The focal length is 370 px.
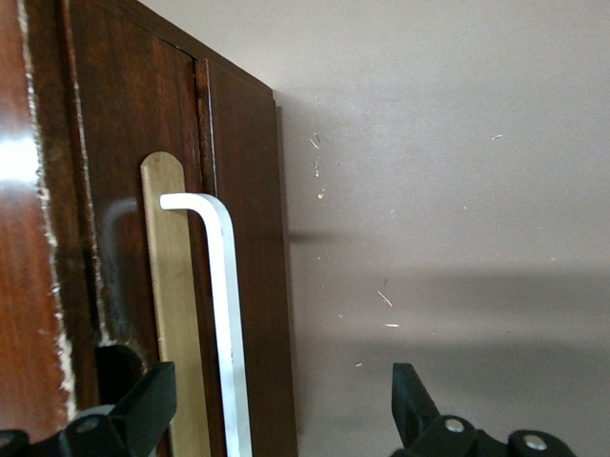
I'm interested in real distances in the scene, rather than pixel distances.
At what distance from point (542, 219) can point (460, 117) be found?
0.095 meters

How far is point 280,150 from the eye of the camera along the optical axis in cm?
32.2

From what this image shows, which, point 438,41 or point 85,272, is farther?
point 438,41

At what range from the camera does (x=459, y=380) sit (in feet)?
0.971

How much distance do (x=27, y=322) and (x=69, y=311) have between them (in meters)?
0.019

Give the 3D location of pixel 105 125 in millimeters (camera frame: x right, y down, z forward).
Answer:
(-80, -43, 145)

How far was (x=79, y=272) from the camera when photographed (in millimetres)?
137

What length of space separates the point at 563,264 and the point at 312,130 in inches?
8.52

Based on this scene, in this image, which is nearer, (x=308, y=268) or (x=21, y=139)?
(x=21, y=139)

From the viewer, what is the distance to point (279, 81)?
316 mm

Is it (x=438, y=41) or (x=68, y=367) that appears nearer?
(x=68, y=367)

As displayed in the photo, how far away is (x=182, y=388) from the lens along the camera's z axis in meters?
0.179

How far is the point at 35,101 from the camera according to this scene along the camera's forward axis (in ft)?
0.412

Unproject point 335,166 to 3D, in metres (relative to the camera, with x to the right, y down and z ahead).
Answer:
(0.023, -0.056, 0.309)

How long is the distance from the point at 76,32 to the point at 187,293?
118mm

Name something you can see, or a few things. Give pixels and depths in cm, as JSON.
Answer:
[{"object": "white bar handle", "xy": [225, 324], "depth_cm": 17.1}]

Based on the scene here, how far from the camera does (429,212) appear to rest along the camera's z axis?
0.290 metres

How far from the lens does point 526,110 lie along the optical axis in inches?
10.28
